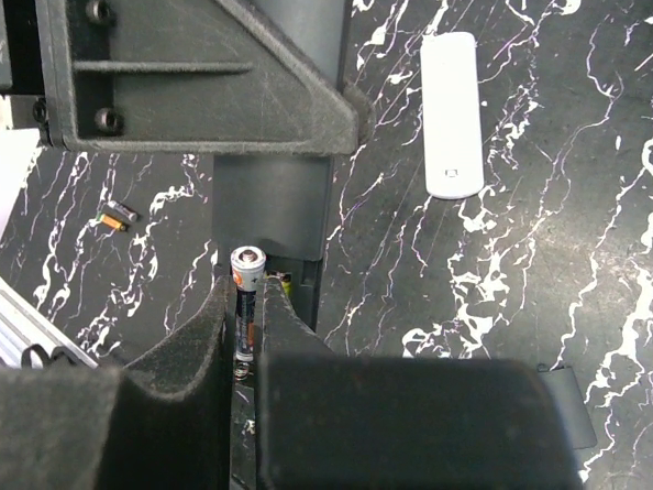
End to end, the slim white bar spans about 14.5cm.
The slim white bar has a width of 4.6cm.
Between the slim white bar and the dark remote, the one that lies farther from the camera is the slim white bar.
